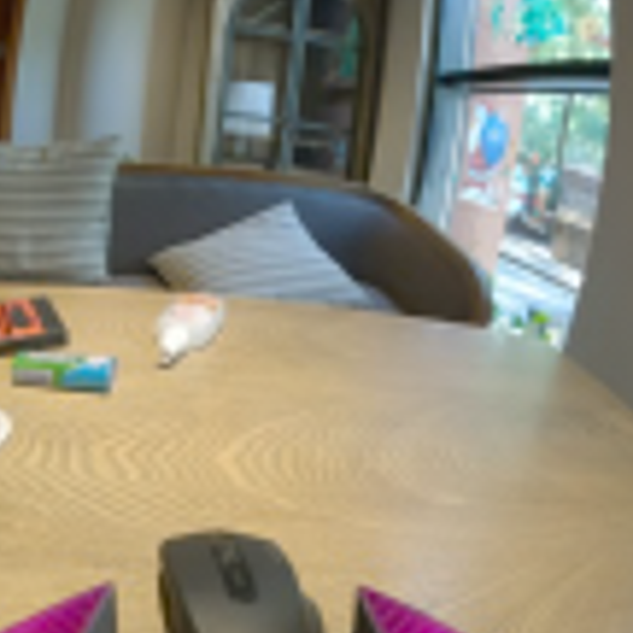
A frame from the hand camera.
What is the direct line distance between the point at (477, 208) and the point at (102, 202), in meters?
1.40 m.
Could you check if the point at (413, 360) is closer to the camera than 1 m? (yes/no)
Yes.
What's the distance to the point at (477, 208) from the camera position, in meters?
1.98 m.
Is the point at (184, 43) less than 1.5 m out from the lens? (yes/no)
No.
What is the depth value of the point at (43, 2), in meters?
2.09 m.
Camera distance of the point at (366, 401), in meters?
0.45 m.
How far back from the lens is the point at (102, 202), in meters?
1.35 m.
